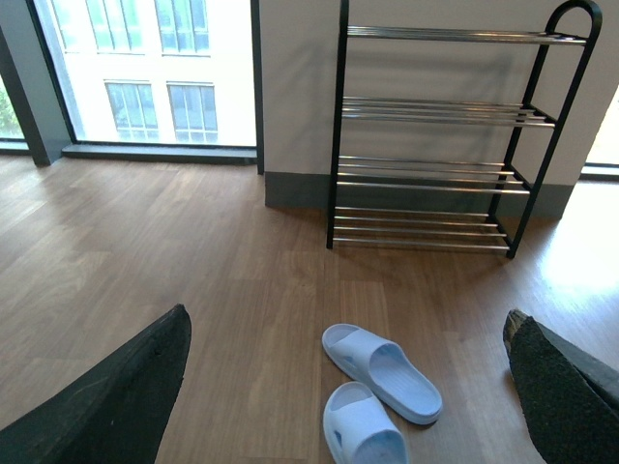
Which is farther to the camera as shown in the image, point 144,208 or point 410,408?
point 144,208

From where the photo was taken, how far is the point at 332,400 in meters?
0.62

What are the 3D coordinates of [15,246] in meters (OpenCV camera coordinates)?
(-0.780, 0.026, 1.016)

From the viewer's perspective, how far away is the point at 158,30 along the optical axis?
1658mm

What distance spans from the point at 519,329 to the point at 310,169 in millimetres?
1128

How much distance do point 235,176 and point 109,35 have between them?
91.0cm

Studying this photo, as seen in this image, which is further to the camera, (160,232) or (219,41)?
(219,41)

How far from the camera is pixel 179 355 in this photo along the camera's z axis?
0.09 meters

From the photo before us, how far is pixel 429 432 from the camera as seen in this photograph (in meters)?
0.61

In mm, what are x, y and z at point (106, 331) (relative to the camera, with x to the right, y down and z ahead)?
(-401, 186, 761)

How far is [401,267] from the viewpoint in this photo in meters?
0.96

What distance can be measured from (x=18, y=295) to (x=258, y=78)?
99.4 centimetres

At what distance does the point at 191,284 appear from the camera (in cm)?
88.5

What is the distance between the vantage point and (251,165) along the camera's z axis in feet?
5.12

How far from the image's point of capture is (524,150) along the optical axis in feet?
3.85

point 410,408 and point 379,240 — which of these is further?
point 379,240

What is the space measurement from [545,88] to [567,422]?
1.20 metres

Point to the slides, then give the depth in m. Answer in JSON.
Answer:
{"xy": [382, 371], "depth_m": 0.678}
